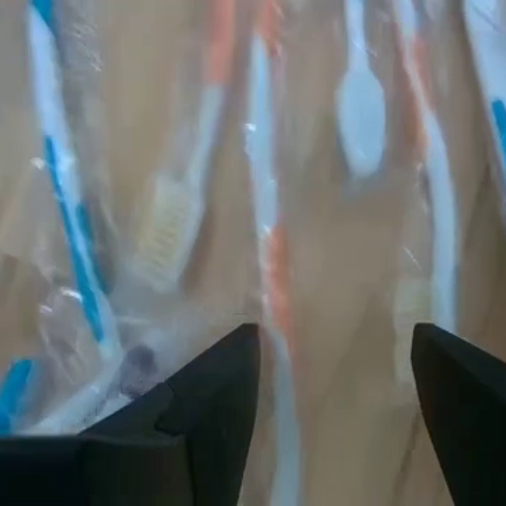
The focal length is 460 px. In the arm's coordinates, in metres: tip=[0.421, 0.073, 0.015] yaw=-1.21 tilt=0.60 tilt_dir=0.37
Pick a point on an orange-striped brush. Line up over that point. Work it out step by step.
Orange-striped brush: at (270, 253)
Going straight down, the gripper lands at: (338, 342)
Error right in the picture ≈ -0.020 m
Error up in the picture ≈ 0.026 m
Picture right, in the arm's axes = (cos(yaw), sin(yaw)) = (cos(-1.21), sin(-1.21)) = (0.353, -0.936)
Picture up, in the arm's axes = (-sin(yaw), cos(yaw)) = (0.936, 0.353)
Move = error right × picture right + error up × picture up = -0.020 × (0.353, -0.936) + 0.026 × (0.936, 0.353) = (0.017, 0.028) m
Target = tip + move = (0.421, 0.073) + (0.017, 0.028) = (0.438, 0.101) m
Distance to move = √(0.017² + 0.028²) = 0.033 m
Lined up to begin with (within 0.02 m)? 0.033 ≥ 0.02, so no
